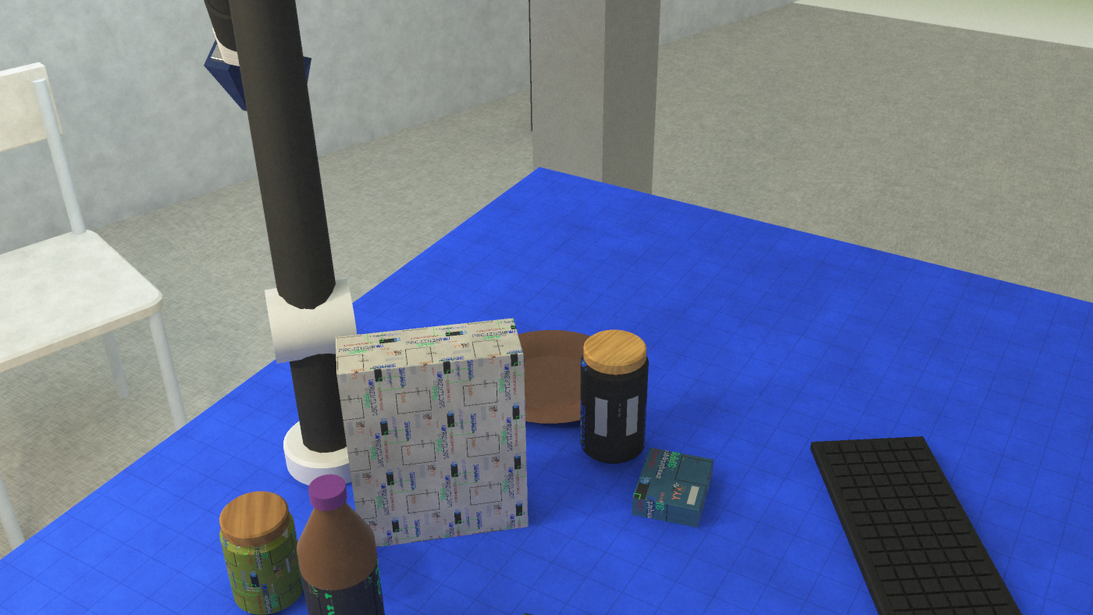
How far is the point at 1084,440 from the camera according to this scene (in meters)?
1.262

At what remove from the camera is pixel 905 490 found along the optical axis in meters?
1.169

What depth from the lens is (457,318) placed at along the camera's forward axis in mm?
1493

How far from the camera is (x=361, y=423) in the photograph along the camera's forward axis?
3.417 feet

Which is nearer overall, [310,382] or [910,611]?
[910,611]

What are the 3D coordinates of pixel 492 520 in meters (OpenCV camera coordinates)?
(-0.056, 0.221, 1.137)

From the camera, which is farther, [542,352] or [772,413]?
[542,352]

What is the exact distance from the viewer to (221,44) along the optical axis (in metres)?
1.199

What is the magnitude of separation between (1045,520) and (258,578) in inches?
31.72

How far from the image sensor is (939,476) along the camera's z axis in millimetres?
1192

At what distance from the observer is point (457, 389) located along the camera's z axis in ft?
3.415

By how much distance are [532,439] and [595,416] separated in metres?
0.106

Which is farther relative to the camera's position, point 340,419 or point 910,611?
point 340,419

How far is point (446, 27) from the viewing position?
403.7 cm

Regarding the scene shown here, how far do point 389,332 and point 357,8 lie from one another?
2.932 metres

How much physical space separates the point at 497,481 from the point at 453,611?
0.441ft

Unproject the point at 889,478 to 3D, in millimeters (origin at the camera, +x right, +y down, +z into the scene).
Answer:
(372, 185, 1187)
